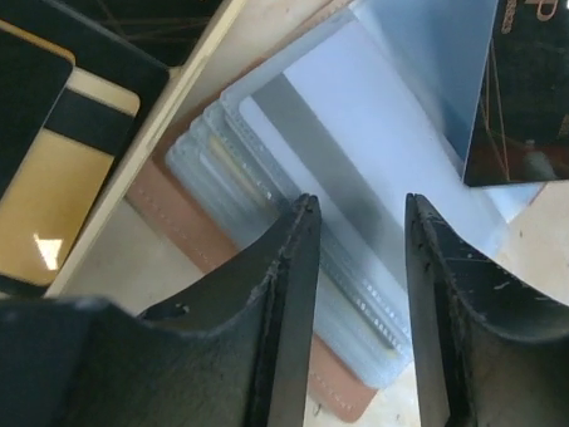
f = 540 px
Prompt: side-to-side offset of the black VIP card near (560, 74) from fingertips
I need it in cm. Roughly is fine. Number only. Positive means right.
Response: 6

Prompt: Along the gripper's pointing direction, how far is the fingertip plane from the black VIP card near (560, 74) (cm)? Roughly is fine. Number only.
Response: 4

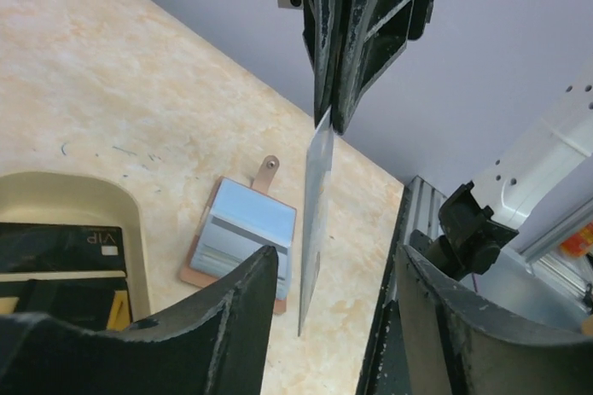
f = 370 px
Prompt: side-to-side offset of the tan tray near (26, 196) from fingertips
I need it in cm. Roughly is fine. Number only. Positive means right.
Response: -24

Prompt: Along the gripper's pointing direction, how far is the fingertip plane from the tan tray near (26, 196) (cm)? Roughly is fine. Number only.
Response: 10

